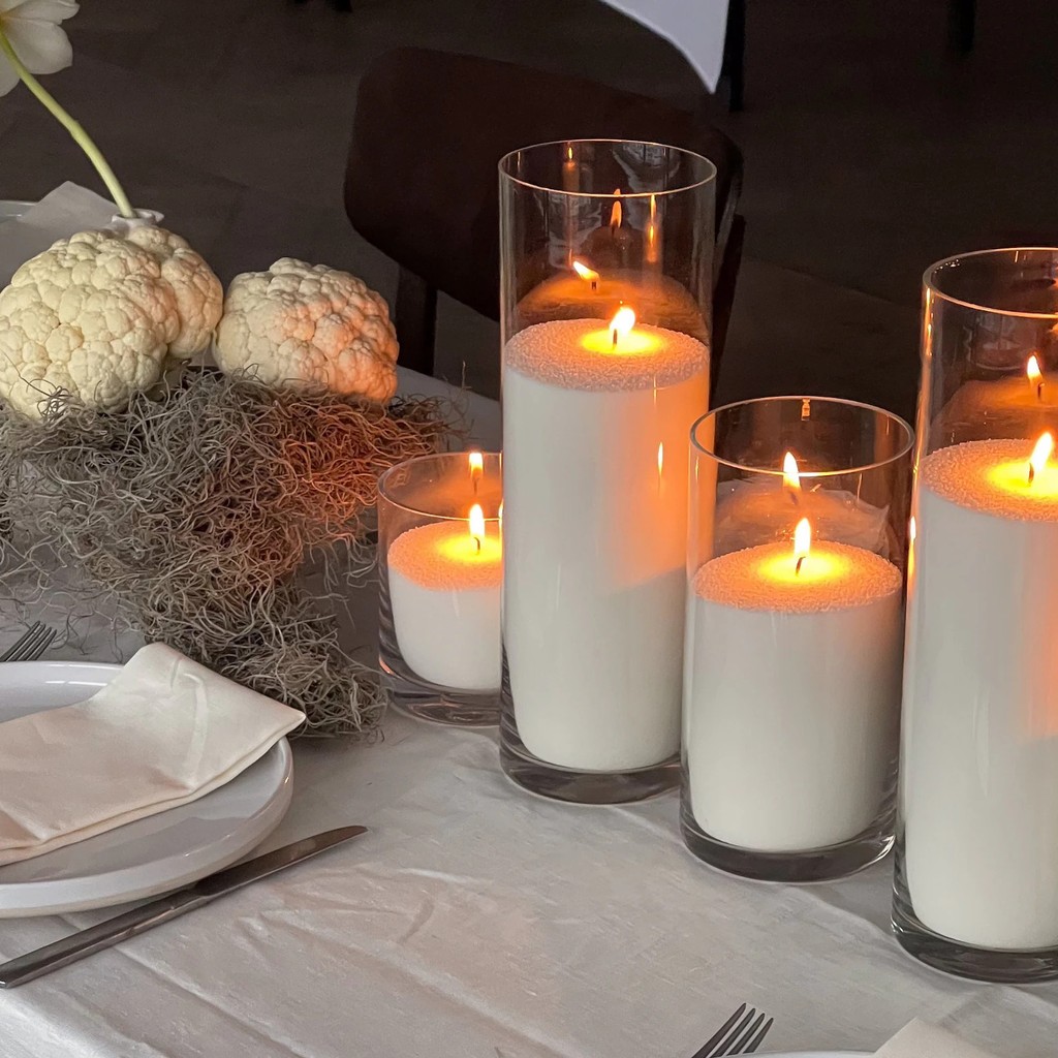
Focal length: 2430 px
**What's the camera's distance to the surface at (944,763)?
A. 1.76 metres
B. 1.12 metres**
B

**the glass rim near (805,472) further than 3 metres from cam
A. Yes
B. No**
B

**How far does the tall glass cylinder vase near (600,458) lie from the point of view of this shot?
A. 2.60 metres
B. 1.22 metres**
B

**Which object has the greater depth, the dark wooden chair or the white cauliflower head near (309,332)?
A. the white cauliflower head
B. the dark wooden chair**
B

